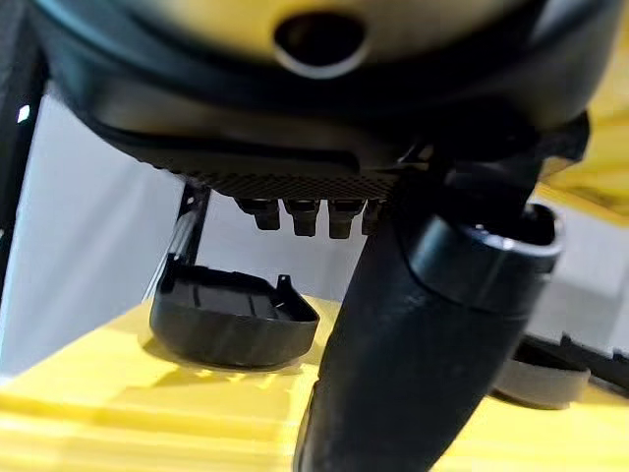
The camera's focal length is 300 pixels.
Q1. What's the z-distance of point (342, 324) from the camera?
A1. 7.5 centimeters

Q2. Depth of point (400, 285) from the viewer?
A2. 6.2 centimeters

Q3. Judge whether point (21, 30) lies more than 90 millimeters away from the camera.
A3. yes

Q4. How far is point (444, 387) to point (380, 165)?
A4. 5.0 centimeters

